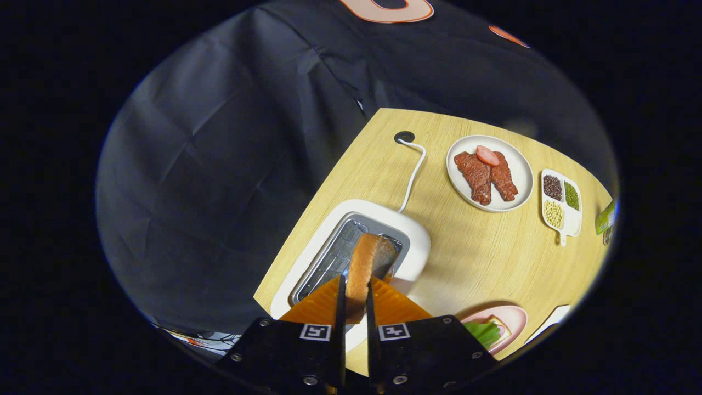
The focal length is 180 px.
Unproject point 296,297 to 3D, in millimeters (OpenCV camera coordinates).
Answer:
(-69, 122, 175)

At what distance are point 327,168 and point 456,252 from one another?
31.26 inches

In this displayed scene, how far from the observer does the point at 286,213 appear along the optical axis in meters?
0.84

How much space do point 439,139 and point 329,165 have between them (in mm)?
628

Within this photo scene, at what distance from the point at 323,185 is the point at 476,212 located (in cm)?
37.4

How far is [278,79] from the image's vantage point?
51.2 centimetres

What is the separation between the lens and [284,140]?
0.69m

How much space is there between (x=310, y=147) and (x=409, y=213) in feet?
2.20

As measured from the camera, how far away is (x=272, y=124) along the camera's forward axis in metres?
0.61

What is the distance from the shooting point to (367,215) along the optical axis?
18.9cm

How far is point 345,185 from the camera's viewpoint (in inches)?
17.47

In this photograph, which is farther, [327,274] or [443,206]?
[443,206]

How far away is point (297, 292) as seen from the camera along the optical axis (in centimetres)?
17.7

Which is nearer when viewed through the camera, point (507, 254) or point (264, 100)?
point (507, 254)

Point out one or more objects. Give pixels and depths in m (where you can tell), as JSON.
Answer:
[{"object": "pink plate", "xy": [513, 318]}, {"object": "white cord", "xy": [412, 175]}, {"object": "wooden table", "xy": [482, 258], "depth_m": 0.248}, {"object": "white toaster", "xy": [417, 241], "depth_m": 0.154}]

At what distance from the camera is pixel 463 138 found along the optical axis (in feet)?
1.11

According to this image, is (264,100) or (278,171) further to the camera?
(278,171)

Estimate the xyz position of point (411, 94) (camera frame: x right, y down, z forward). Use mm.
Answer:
(233, -549, 612)
